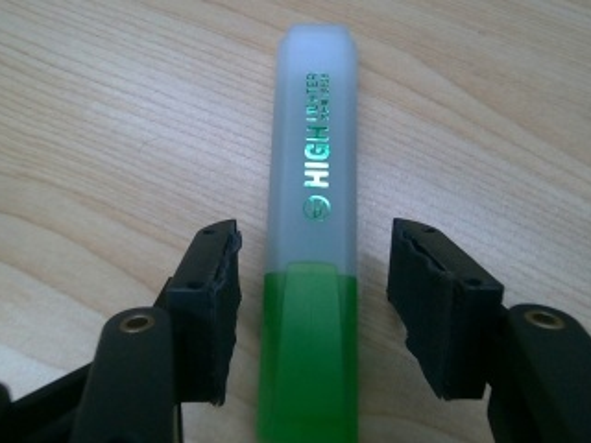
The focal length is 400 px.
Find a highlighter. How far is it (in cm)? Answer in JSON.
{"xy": [311, 229], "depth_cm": 10.4}
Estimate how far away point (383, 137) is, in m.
0.128
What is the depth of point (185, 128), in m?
0.130
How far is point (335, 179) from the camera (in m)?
0.109
